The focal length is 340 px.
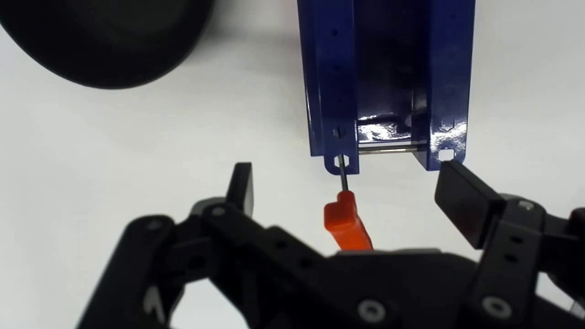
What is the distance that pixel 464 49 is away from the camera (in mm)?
216

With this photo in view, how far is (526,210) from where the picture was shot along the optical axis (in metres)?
0.108

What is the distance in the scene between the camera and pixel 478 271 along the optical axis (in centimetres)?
7.8

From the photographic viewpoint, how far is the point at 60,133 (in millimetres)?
356

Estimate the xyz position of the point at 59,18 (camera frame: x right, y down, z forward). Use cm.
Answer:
(-20.2, -12.7, 28.9)

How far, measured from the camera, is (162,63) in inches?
10.96

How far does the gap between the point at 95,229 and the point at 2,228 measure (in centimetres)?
12.9

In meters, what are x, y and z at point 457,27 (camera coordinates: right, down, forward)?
(0.103, -0.088, 0.212)

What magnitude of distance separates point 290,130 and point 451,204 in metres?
0.189

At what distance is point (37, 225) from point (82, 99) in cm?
17.4

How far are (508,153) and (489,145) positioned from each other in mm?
18

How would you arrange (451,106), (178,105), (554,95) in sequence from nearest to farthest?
(451,106) < (554,95) < (178,105)

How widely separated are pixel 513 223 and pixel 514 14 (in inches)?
9.09

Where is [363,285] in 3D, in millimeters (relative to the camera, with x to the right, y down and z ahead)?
(15, 26, 73)

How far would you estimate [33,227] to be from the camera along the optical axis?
1.304 ft

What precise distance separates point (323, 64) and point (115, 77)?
17.7 centimetres

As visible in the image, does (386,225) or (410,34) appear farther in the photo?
(386,225)

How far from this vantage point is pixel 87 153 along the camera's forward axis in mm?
357

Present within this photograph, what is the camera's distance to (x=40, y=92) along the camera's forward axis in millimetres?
346

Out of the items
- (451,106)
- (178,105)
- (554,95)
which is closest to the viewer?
(451,106)

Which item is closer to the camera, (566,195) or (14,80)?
(566,195)

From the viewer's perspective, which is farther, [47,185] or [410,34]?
[47,185]

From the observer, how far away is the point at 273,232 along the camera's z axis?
0.093 meters
